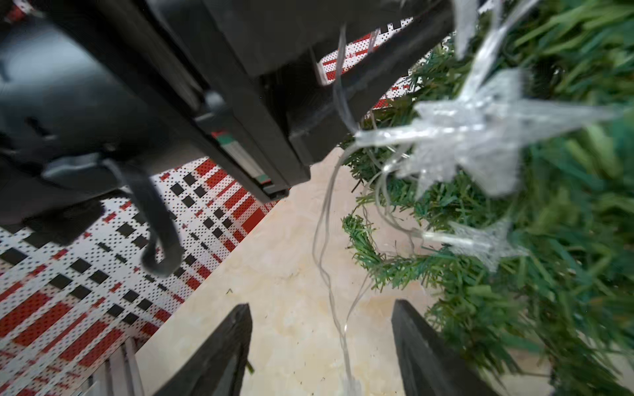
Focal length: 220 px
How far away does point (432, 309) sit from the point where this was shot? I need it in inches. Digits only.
6.4

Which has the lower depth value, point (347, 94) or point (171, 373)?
point (347, 94)

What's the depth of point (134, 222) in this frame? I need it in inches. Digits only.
16.8

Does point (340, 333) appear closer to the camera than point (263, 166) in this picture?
no

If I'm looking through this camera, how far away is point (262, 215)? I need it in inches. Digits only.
25.1

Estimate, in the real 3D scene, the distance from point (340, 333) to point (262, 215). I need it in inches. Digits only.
16.0

